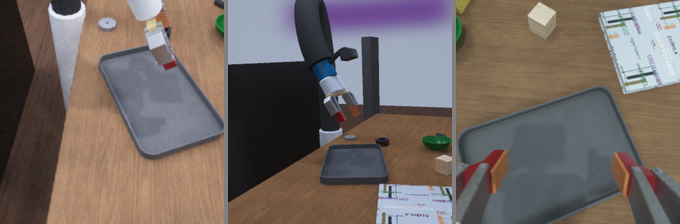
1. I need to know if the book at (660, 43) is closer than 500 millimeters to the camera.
yes
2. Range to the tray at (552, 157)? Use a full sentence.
From the look of it, the tray at (552, 157) is 269 millimeters from the camera.
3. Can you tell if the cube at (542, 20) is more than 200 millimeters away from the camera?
yes
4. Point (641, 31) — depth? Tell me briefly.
Looking through the camera, point (641, 31) is about 329 millimeters away.
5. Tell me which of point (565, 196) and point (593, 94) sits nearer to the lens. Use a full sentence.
Of point (565, 196) and point (593, 94), the lower depth value goes to point (565, 196).
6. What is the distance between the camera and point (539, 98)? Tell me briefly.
Along the camera's viewing axis, point (539, 98) is 294 millimeters out.
